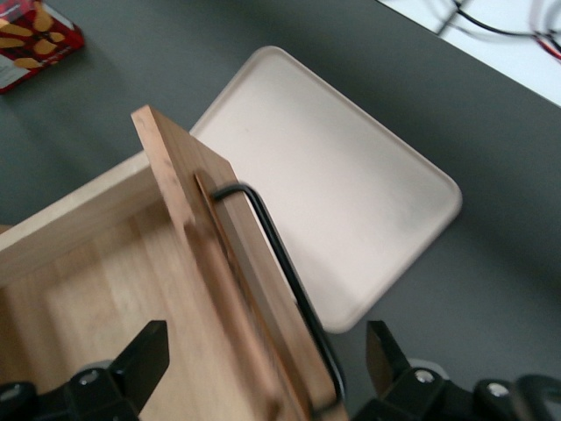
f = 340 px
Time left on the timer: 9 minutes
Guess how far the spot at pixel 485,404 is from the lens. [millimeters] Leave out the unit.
86
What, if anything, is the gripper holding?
The gripper isn't holding anything.
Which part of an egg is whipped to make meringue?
The egg white
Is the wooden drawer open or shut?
It is open
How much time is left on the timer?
There are 9 minutes left on the timer.
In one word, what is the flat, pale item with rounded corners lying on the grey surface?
Tray
